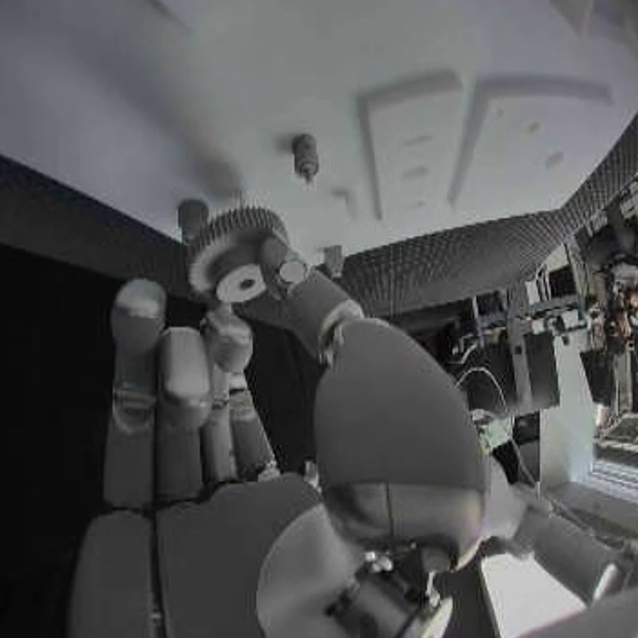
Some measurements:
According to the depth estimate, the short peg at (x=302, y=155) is 119 millimetres from the camera.
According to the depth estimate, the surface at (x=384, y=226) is 230 millimetres from the camera.
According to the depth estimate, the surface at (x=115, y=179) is 104 millimetres from the camera.
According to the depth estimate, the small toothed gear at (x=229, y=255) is 113 millimetres from the camera.
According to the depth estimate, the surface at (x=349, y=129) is 122 millimetres from the camera.
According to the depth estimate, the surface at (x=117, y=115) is 73 millimetres from the camera.
